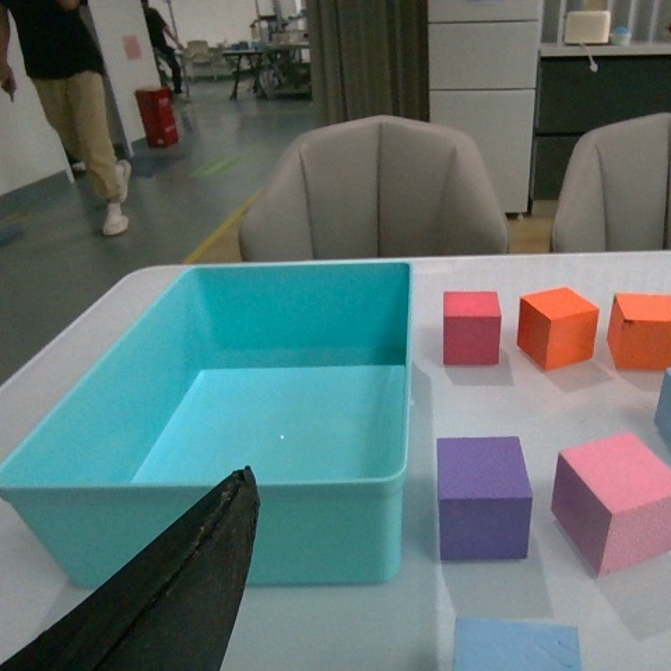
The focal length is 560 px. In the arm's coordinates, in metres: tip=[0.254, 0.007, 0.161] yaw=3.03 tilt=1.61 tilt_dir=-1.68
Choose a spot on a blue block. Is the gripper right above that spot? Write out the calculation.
Blue block: pixel (488, 643)
Going straight down, the gripper lands: below the picture
Offset right in the picture ≈ 0.030 m
Offset up in the picture ≈ 0.090 m
Picture right, in the arm's axes = (cos(yaw), sin(yaw)) = (cos(3.03), sin(3.03)) = (-0.994, 0.111)
Picture up, in the arm's axes = (-sin(yaw), cos(yaw)) = (-0.111, -0.994)
Move = offset right * picture right + offset up * picture up = 0.030 * (-0.994, 0.111) + 0.090 * (-0.111, -0.994) = (-0.040, -0.086) m
New position = tip + move = (0.254, 0.007) + (-0.040, -0.086) = (0.214, -0.079) m
Distance to move = sqrt((-0.040)^2 + (-0.086)^2) = 0.095 m
Lined up (within 0.02 m)? 0.095 >= 0.02, so no
